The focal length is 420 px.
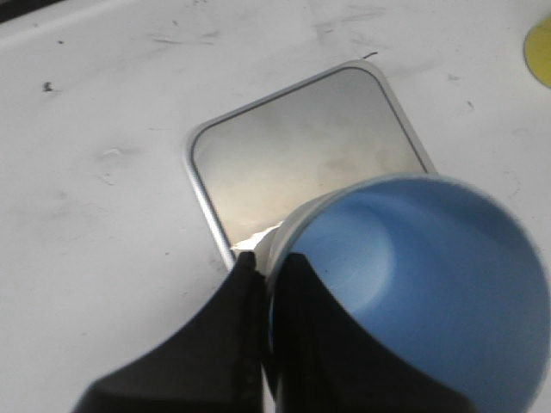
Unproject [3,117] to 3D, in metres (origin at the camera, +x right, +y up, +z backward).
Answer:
(-0.188, 0.048, -0.294)

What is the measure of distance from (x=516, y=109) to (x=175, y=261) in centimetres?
28.1

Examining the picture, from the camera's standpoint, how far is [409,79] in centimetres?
32.7

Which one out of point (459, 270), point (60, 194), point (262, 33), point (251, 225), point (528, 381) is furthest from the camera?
point (262, 33)

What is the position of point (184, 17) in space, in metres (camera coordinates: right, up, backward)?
(-0.069, 0.128, -0.321)

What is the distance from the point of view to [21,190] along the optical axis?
0.285 metres

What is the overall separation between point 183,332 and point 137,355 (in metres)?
0.221

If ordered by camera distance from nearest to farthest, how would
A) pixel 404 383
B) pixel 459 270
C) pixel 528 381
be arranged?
pixel 404 383 → pixel 528 381 → pixel 459 270

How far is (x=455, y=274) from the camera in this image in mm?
164

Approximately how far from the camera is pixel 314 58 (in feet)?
1.059

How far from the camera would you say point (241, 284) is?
10.0 cm

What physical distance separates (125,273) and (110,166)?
0.074m

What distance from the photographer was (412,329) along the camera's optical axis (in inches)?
6.63

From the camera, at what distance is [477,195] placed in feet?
0.502

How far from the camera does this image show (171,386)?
5.9 cm

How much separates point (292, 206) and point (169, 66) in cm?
14.4

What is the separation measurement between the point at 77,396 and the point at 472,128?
32.9 centimetres

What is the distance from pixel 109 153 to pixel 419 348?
0.232 metres

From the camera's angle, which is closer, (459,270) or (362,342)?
(362,342)

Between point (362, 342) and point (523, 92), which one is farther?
point (523, 92)

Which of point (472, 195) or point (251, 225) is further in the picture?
point (251, 225)

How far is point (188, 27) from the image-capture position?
0.319 metres

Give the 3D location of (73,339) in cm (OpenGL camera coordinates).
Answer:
(-12.8, -9.6, -27.0)
